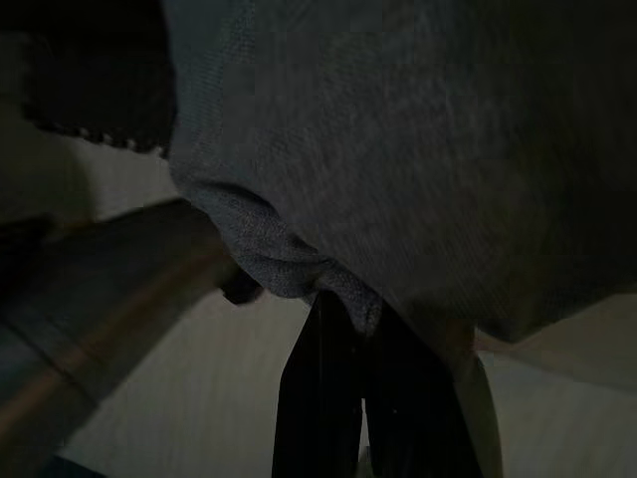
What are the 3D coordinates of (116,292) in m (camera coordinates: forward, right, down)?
(0.224, -0.112, 0.033)

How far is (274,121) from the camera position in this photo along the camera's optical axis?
65mm

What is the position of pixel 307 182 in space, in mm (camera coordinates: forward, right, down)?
(64, -2, -8)

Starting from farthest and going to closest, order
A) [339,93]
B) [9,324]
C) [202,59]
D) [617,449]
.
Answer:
[617,449] > [9,324] > [202,59] > [339,93]

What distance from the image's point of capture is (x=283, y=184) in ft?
0.22

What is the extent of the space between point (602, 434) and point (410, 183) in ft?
2.41

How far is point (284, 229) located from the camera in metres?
0.08

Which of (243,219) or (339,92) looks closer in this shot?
(339,92)

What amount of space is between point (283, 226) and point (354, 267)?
0.056 feet

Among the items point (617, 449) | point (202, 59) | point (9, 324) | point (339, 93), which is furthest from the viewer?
point (617, 449)

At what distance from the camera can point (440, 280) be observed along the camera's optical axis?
6.6cm

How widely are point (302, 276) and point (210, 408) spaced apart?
0.82 metres

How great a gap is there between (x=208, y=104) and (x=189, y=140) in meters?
0.01

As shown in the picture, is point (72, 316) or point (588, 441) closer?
point (72, 316)

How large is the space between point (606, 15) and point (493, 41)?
0.03 meters

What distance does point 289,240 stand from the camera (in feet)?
0.27

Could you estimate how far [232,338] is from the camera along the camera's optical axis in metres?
0.77

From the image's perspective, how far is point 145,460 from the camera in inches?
34.18

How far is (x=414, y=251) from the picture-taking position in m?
0.06

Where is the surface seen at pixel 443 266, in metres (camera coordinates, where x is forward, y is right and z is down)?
(0.064, 0.020, 0.005)

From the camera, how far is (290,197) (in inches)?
2.69

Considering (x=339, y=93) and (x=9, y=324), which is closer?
(x=339, y=93)

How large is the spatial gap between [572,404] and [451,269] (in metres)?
0.69
